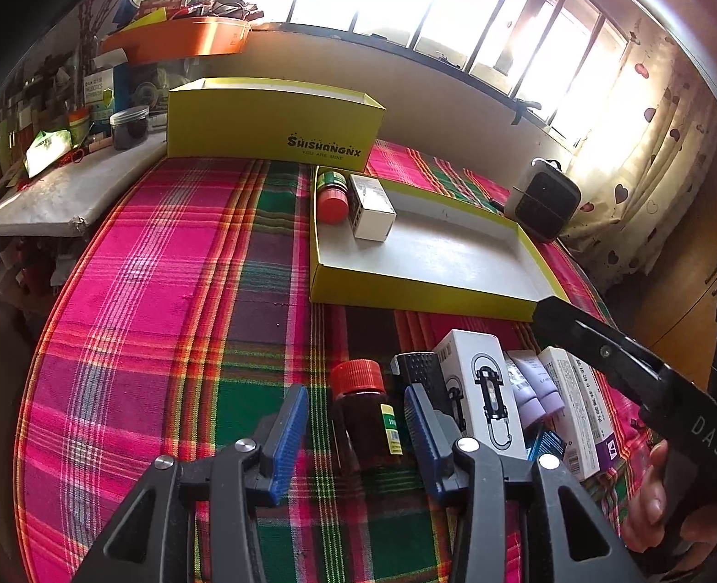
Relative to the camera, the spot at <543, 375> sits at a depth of 18.7 cm.
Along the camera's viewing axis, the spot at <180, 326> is 14.8 cm out.
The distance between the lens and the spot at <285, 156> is 32.0 cm.
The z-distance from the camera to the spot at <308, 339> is 17.1 cm.
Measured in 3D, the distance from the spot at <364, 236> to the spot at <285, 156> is 17.5 cm.
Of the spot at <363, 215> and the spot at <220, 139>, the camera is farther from the spot at <220, 139>.
